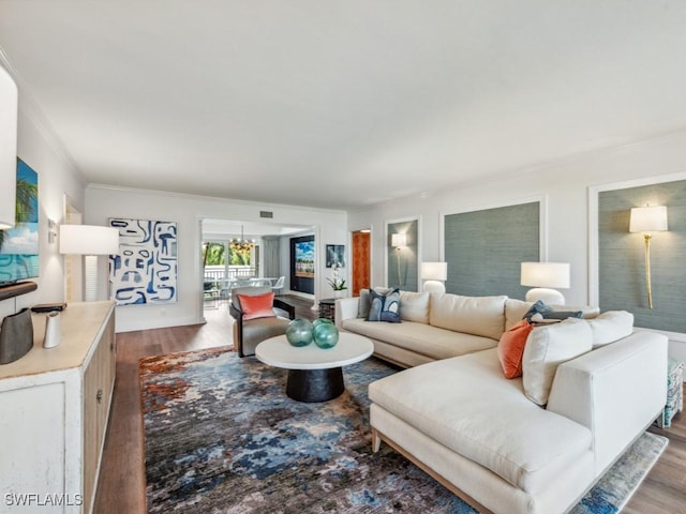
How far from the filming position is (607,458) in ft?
5.35

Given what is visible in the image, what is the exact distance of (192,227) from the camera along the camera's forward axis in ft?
19.6

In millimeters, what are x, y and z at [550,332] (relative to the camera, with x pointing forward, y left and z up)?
(1761, -1150, -419)

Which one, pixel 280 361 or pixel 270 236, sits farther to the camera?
pixel 270 236

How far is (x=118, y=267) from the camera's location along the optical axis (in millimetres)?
5242

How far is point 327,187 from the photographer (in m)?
5.40

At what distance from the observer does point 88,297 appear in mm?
3512

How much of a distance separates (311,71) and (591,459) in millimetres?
2637

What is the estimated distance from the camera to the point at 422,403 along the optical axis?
1.70 m

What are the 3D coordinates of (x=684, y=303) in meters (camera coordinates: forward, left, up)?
(3.13, -3.37, -0.46)

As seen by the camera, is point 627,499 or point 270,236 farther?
point 270,236

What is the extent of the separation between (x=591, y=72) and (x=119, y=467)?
154 inches

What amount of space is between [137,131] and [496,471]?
3719 mm

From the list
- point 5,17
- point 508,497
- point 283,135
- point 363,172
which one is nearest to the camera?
point 508,497

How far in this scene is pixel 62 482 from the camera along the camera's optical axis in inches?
48.3

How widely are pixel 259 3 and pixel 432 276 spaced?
4.38 m

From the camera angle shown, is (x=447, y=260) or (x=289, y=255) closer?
(x=447, y=260)

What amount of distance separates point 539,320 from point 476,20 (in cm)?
192

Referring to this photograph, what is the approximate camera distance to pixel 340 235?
8.10 meters

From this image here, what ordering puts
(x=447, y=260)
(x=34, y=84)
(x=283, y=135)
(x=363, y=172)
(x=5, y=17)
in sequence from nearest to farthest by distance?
(x=5, y=17), (x=34, y=84), (x=283, y=135), (x=363, y=172), (x=447, y=260)

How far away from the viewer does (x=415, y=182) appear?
5.11m

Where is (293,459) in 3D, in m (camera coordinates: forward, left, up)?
(1.95, 0.31, -1.24)

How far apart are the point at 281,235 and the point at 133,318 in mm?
6741
